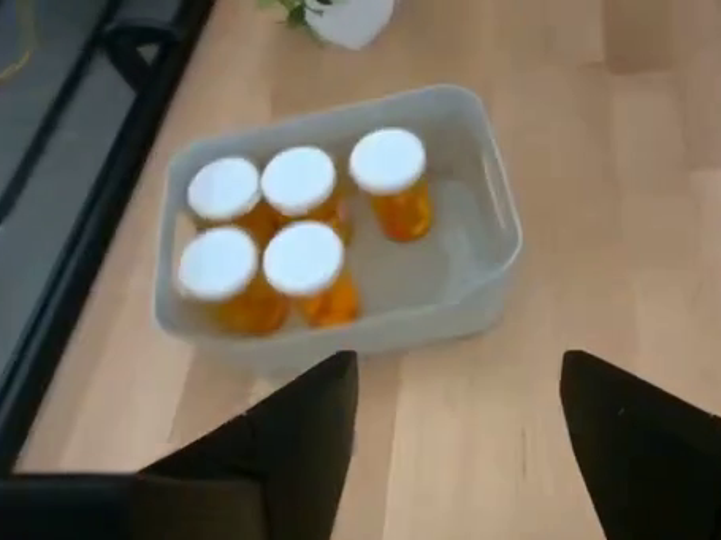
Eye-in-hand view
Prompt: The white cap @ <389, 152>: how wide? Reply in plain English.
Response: About 4.5 cm.

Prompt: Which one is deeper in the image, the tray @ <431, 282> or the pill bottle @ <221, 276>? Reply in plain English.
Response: The tray is deeper.

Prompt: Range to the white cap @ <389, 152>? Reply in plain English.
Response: It's 30.0 cm away.

